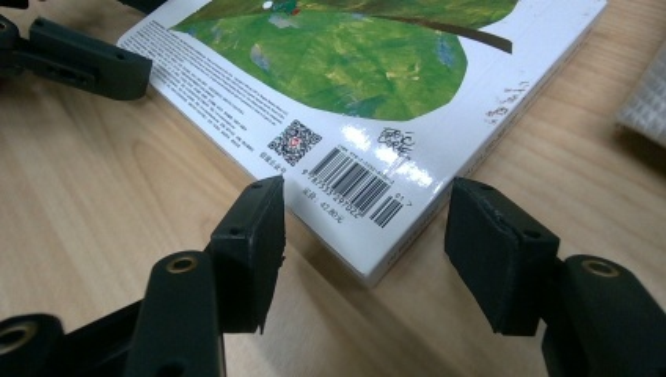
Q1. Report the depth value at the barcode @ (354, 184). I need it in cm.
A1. 9.8cm

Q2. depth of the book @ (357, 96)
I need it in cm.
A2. 12.7cm

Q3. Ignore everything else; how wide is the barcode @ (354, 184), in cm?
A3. 1.1cm

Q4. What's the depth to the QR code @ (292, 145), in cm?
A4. 11.5cm

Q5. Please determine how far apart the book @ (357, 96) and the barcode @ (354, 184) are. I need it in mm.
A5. 44mm

